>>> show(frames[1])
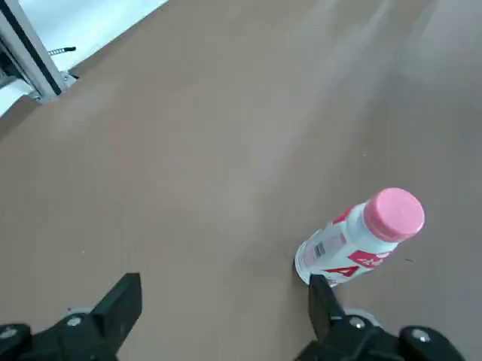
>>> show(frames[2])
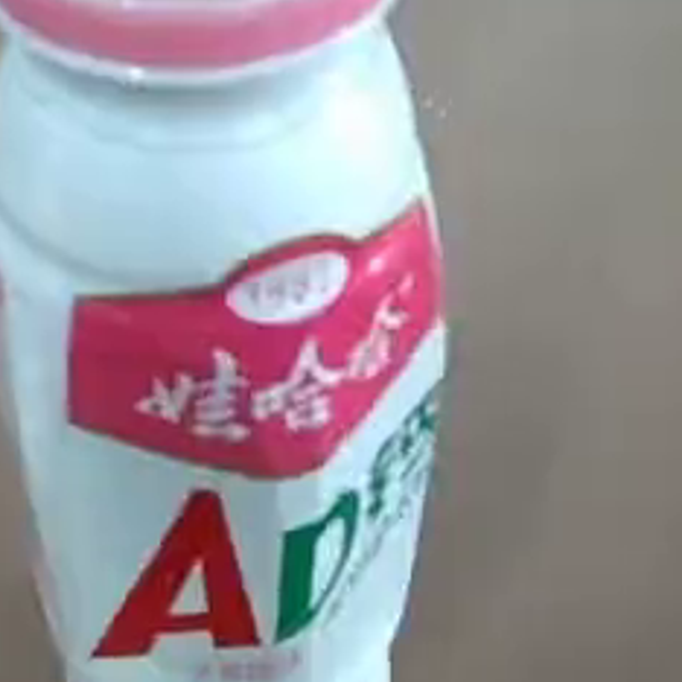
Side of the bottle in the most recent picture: left.
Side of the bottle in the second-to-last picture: right.
